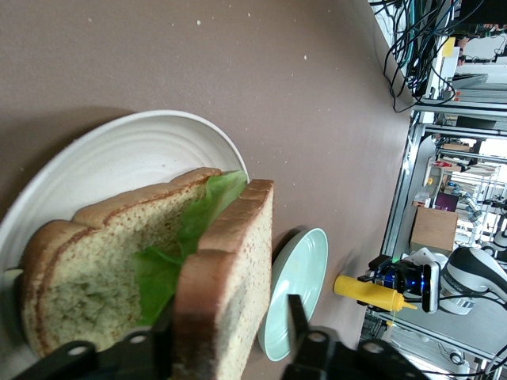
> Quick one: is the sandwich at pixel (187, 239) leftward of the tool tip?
Yes
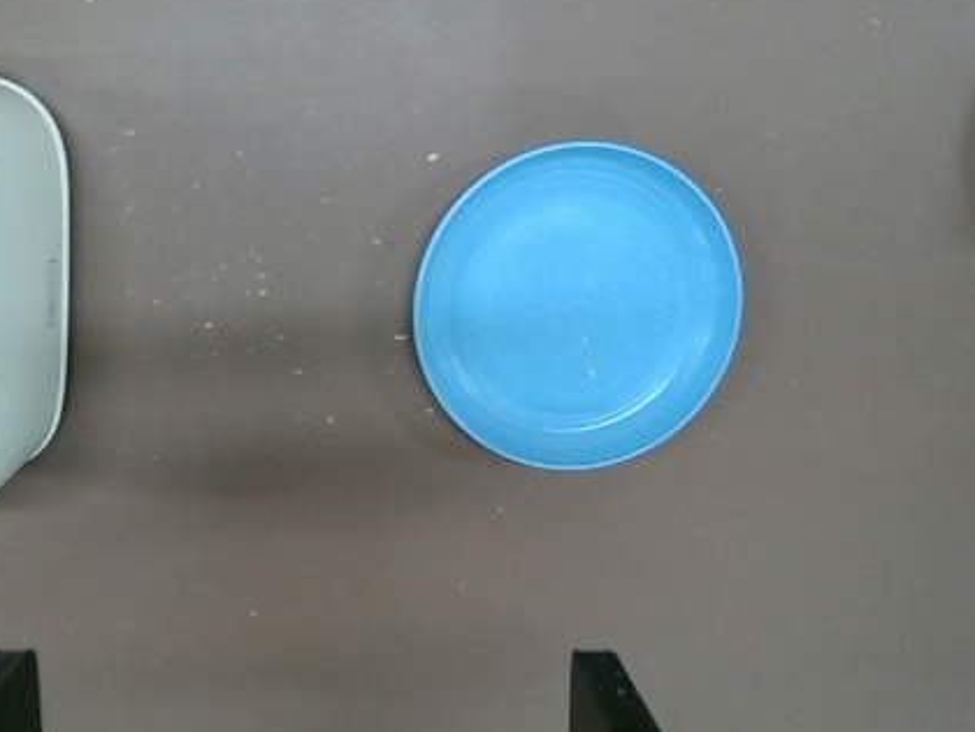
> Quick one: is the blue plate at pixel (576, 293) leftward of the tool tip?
No
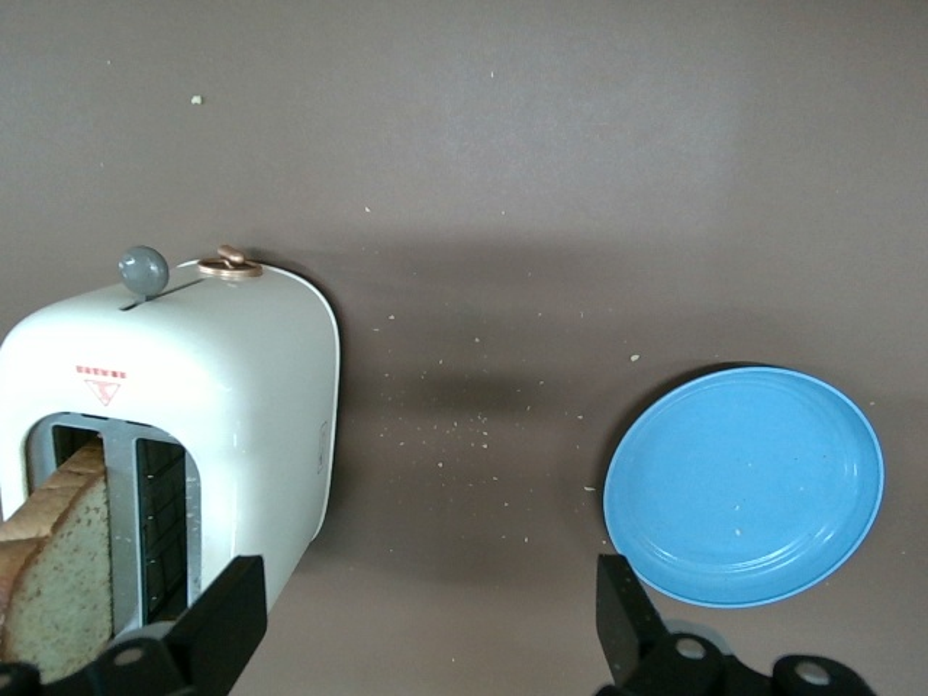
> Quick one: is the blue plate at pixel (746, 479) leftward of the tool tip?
No
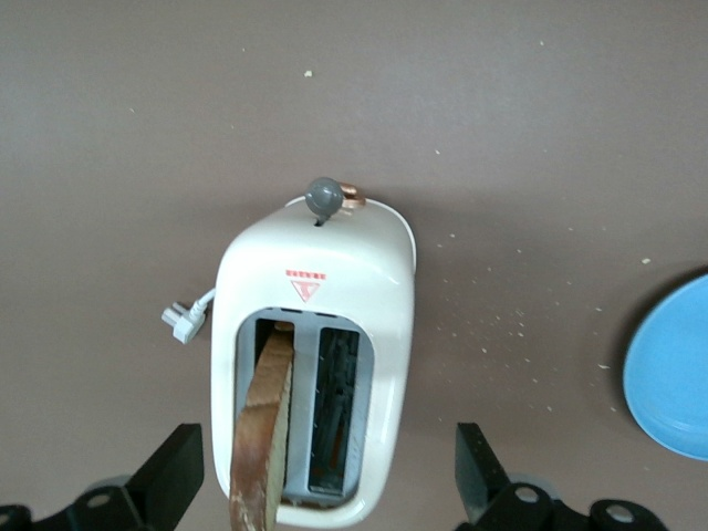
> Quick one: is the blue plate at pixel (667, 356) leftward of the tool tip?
No
